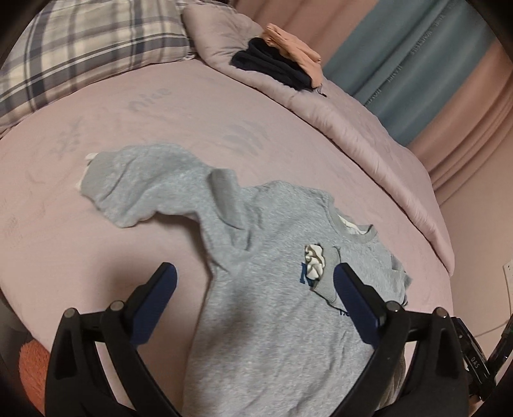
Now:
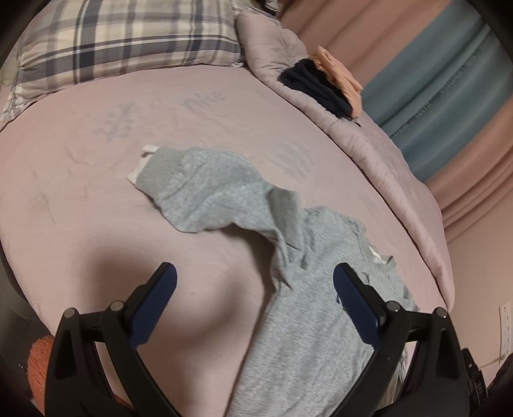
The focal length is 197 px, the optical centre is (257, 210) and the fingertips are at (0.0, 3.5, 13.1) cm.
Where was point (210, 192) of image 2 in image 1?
[145, 185]
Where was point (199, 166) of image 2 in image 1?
[129, 163]
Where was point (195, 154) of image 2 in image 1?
[125, 152]
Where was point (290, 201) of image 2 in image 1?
[224, 180]
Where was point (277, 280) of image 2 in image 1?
[212, 264]
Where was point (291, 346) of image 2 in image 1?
[242, 335]
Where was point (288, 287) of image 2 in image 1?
[224, 271]
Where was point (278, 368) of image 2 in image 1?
[228, 359]
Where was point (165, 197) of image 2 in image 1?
[101, 197]
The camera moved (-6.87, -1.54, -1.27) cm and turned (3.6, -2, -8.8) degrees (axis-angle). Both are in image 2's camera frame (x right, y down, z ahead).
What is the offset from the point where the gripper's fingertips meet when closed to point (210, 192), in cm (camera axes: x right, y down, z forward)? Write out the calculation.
Same point in image 1: (145, 185)
Lens distortion: too large to triangulate
Depth ≈ 23.3 cm
Right of the camera = (x - centre x) × depth / focal length = (210 - 257) × 23.3 / 197 = -5.6 cm
Down from the camera = (y - centre y) × depth / focal length = (192 - 210) × 23.3 / 197 = -2.1 cm
Offset = (right, down, depth) - fingertips = (-5.6, -2.1, 23.3) - (0.0, 3.5, 13.1) = (-5.6, -5.6, 10.2) cm
Would the fingertips close on that exact spot? no
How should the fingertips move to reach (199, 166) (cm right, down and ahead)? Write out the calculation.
Same point in image 1: (129, 163)
Lens distortion: too large to triangulate
Depth ≈ 21.1 cm
Right of the camera ≈ -6.4 cm
Down from the camera ≈ -4.9 cm
Offset = (right, down, depth) - fingertips = (-6.4, -4.9, 21.1) - (0.0, 3.5, 13.1) = (-6.4, -8.4, 8.0) cm
Would the fingertips close on that exact spot? no
